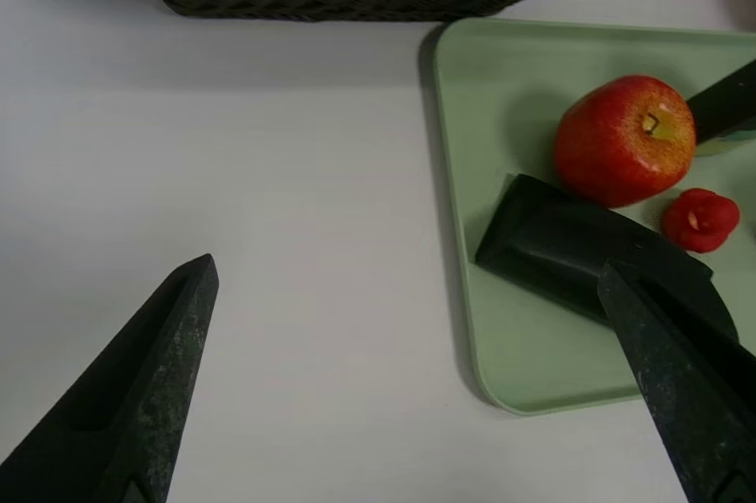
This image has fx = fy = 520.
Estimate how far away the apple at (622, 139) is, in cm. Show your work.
Physical span ~ 7.1 cm
Edge pixels: (597, 88), (650, 195)
Span in pixels = sqrt((650 - 597)**2 + (195 - 88)**2) = 119 px
Depth = focal length * physical span / span in pixels = 520 * 7.1 / 119 = 31.0 cm
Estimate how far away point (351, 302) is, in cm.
31.3
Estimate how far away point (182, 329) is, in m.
0.10
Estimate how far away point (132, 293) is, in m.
0.29
